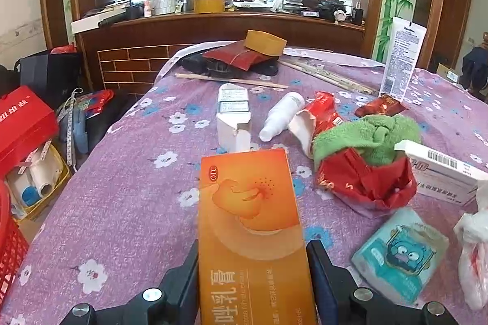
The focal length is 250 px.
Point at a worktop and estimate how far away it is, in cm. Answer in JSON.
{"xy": [129, 203], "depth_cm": 19.5}
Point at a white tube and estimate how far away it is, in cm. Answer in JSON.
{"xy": [403, 58], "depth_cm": 32.4}
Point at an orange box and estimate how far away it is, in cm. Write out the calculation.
Location: (256, 248)
Edge pixels: (198, 258), (305, 248)
Size in pixels = √((305 - 198)² + (258 - 248)²) = 107 px
True size ≈ 4.5 cm
Depth = focal length × true size / size in pixels = 250 × 4.5 / 107 = 10.5 cm
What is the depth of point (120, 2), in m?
0.759
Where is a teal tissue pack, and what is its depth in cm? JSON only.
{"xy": [401, 254], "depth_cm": 15.1}
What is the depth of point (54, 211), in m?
0.178
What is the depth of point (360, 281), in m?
0.157
